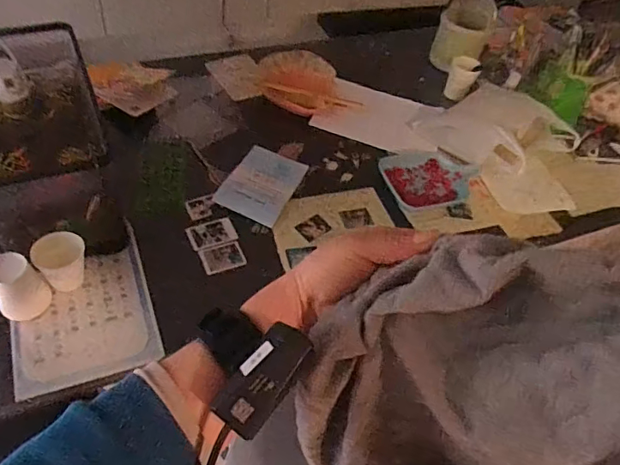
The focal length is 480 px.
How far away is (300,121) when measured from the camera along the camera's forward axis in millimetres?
1161

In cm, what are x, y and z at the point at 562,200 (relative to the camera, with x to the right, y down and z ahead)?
(56.1, -7.2, 111.7)

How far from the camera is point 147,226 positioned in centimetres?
90.8

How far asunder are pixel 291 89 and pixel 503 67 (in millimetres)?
619

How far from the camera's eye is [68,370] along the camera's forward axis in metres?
0.710

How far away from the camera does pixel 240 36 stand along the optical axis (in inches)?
82.10

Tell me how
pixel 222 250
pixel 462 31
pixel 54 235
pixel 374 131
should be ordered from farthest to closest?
pixel 462 31
pixel 374 131
pixel 222 250
pixel 54 235

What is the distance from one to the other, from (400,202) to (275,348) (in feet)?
2.573

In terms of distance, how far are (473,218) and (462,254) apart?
0.805 metres

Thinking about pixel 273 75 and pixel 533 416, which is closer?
pixel 533 416

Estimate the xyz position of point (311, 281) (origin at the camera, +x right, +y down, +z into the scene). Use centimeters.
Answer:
(0.1, 3.5, 34.3)

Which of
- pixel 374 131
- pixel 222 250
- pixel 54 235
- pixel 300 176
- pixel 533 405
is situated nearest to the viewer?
pixel 533 405

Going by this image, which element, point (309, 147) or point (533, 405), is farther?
point (309, 147)

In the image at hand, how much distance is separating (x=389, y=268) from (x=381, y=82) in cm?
124.2

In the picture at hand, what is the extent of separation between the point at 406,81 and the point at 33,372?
122.3cm

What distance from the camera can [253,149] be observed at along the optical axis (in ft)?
3.523

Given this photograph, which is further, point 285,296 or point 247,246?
point 247,246

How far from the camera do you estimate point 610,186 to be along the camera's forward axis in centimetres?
119.1

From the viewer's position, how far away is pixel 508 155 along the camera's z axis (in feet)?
3.557

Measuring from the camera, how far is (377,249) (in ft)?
1.101

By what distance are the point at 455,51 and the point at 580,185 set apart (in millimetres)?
513

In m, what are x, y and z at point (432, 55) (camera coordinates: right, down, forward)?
(0.354, -0.516, 1.428)

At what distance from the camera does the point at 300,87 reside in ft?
3.969
